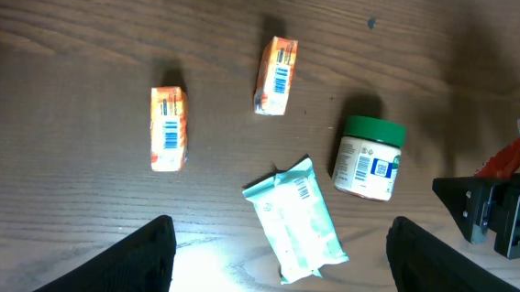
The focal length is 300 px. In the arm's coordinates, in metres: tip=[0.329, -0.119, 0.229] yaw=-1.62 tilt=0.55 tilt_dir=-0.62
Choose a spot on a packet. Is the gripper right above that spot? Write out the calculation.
Packet: at (286, 199)
Where the gripper would land: (208, 157)
Gap right in the image ~ 0.082 m
Gap up in the image ~ -0.045 m
Image right, in the arm's axes = (cos(yaw), sin(yaw)) = (cos(-1.62), sin(-1.62)) = (-0.049, -0.999)
Image up, in the arm's axes = (-sin(yaw), cos(yaw)) = (0.999, -0.049)
Move = gap right * image right + gap up * image up = 0.082 * (-0.049, -0.999) + (-0.045) * (0.999, -0.049) = (-0.049, -0.080) m
New position = tip + move = (0.329, -0.119) + (-0.049, -0.080) = (0.280, -0.199) m
Length of the move = sqrt((-0.049)**2 + (-0.080)**2) = 0.094 m
Lined up (within 0.02 m)? 0.094 >= 0.02, so no
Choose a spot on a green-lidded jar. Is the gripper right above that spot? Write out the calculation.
Green-lidded jar: at (373, 136)
Where the gripper would land: (208, 157)
Gap right in the image ~ 0.162 m
Gap up in the image ~ 0.025 m
Image right, in the arm's axes = (cos(yaw), sin(yaw)) = (cos(-1.62), sin(-1.62)) = (-0.049, -0.999)
Image up, in the arm's axes = (-sin(yaw), cos(yaw)) = (0.999, -0.049)
Move = gap right * image right + gap up * image up = 0.162 * (-0.049, -0.999) + 0.025 * (0.999, -0.049) = (0.017, -0.163) m
New position = tip + move = (0.329, -0.119) + (0.017, -0.163) = (0.346, -0.282) m
Length of the move = sqrt(0.017**2 + (-0.163)**2) = 0.164 m
Lined up (within 0.02 m)? 0.164 >= 0.02, so no
